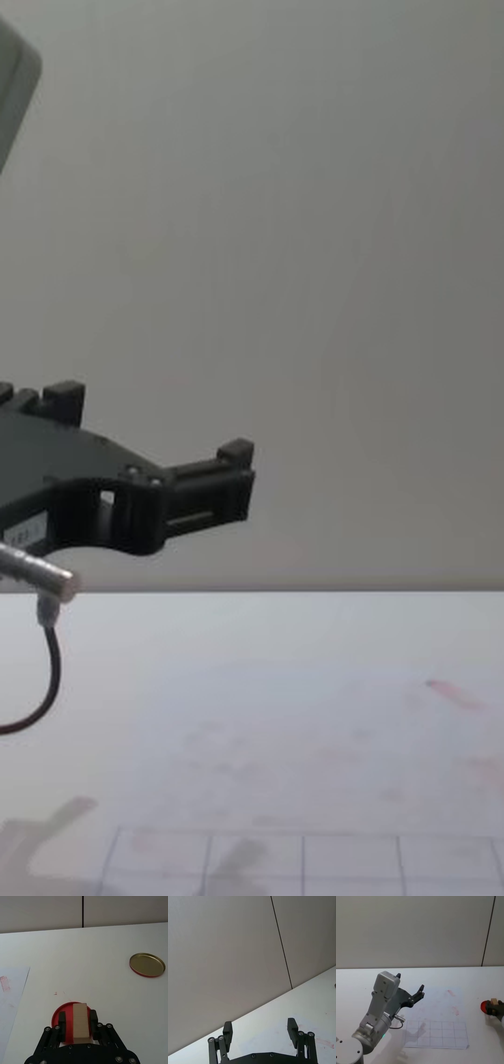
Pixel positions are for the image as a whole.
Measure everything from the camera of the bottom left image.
Is the separation between the gold-coloured round lid at (147, 964) and the camera under 70 cm?
Yes.
I want to know how far the stamp at (80, 1019) is from the camera.
16.3 cm.
What's the range from the camera to the spot at (4, 932)?
37.7 cm.
How far is the spot at (84, 923) from me, looking through this camera?
38.7 cm.
hey which is further back, the spot at (140, 904) or the spot at (141, 970)
The spot at (140, 904).
How far from the camera would you say the spot at (111, 926) is?
39.6 cm.
I want to know how far the spot at (158, 941) is from the camera.
35.0 cm.
